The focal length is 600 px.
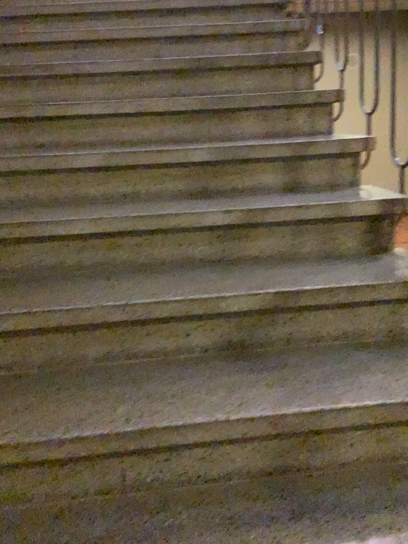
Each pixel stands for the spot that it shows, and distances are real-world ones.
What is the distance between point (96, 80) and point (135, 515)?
5.92 feet

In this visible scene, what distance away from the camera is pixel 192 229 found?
179 cm

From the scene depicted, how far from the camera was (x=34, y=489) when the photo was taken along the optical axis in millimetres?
1282

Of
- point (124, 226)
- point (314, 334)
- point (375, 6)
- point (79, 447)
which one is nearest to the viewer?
point (79, 447)

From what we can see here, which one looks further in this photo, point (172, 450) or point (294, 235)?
point (294, 235)

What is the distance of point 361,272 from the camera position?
5.26 ft

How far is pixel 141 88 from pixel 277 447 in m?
1.64

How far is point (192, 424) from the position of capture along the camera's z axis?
125 cm

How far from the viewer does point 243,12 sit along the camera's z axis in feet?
9.43

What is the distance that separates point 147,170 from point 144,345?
766 millimetres

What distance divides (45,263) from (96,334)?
348mm

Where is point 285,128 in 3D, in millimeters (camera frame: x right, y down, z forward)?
(313, -553, 2279)

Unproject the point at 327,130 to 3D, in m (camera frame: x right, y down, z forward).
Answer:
(0.47, -0.53, 2.23)

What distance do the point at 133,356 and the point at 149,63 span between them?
148 centimetres

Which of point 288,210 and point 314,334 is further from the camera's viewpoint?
point 288,210

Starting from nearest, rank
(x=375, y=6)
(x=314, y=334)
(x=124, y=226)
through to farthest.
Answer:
(x=314, y=334) < (x=124, y=226) < (x=375, y=6)

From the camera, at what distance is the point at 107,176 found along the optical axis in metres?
2.02

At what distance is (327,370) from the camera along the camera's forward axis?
1417 millimetres

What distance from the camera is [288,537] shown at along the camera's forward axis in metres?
1.12

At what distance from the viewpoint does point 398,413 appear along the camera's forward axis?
1281 mm

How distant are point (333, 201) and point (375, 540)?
103 centimetres

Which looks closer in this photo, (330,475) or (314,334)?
(330,475)

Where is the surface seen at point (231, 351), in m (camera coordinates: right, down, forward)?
(0.07, 0.20, 1.54)
